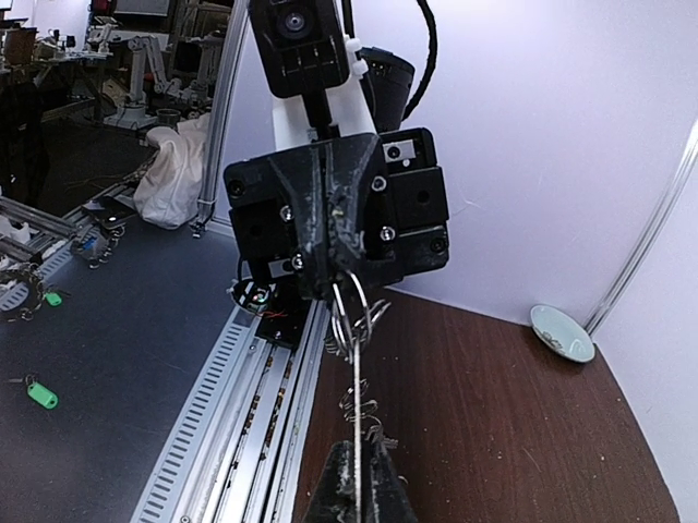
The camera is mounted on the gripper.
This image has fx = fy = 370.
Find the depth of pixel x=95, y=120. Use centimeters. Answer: Somewhere near 314.7 cm.
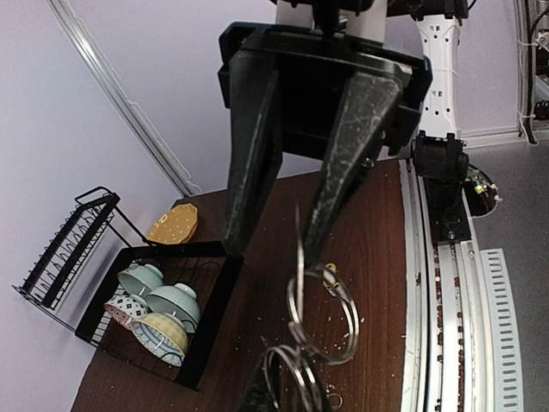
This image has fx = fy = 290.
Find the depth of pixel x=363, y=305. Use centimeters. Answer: Somewhere near 41.5 cm.
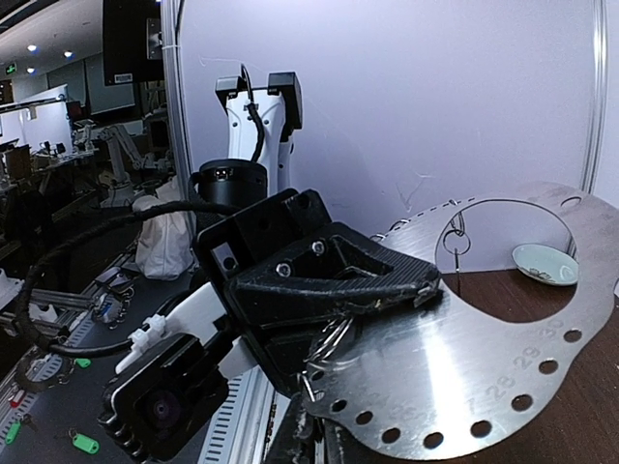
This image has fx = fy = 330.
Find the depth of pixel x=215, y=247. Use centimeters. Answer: Somewhere near 15.3 cm.
